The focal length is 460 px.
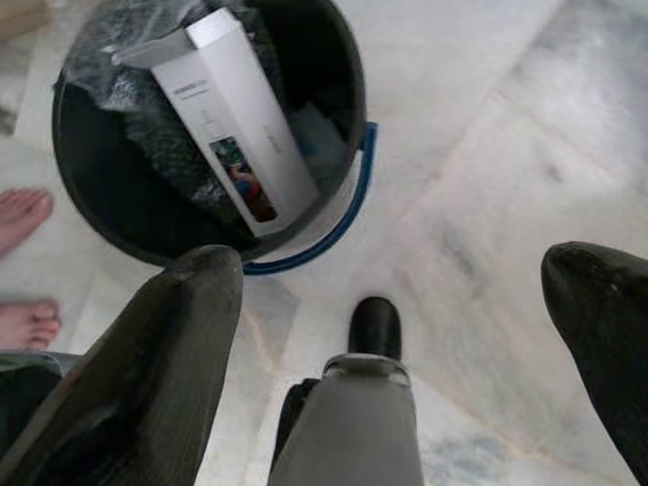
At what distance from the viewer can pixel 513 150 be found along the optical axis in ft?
2.030

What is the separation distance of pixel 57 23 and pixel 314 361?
0.484m

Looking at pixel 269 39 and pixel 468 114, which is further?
pixel 468 114

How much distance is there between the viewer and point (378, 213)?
637 mm

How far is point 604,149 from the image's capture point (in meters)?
0.602

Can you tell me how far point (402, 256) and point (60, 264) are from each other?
526mm

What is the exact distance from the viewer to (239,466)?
2.104 ft

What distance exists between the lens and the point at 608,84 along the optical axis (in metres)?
0.608

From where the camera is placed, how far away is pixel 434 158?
63.3 cm

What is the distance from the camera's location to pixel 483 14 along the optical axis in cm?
64.0

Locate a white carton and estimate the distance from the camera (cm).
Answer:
[232, 120], 49.8 cm

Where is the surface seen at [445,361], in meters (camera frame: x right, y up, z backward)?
(0.160, -0.158, -0.608)

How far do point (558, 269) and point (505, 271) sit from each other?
54.9 centimetres

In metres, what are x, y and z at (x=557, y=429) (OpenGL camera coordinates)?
(0.295, -0.236, -0.580)

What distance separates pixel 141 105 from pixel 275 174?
0.163m

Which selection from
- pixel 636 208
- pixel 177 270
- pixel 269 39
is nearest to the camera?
pixel 177 270

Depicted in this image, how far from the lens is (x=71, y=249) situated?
716mm

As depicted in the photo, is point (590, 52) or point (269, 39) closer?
point (269, 39)
